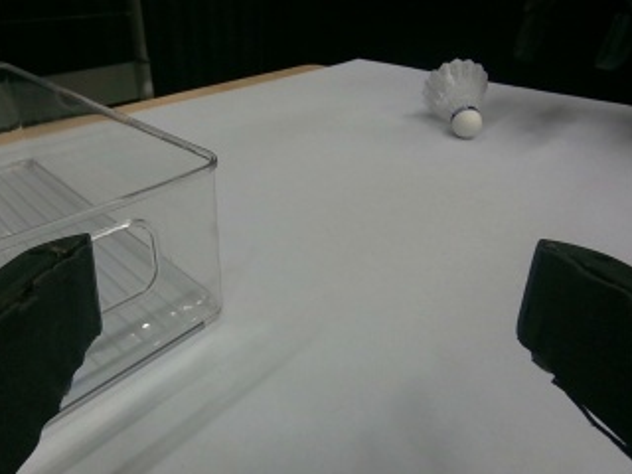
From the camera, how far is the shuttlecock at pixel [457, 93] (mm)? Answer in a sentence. Relative to the camera, the shuttlecock at pixel [457, 93] sits at a depth of 414 mm.
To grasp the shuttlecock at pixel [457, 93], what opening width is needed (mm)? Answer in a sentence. A grasp on the shuttlecock at pixel [457, 93] requires a jaw opening of about 61 mm.
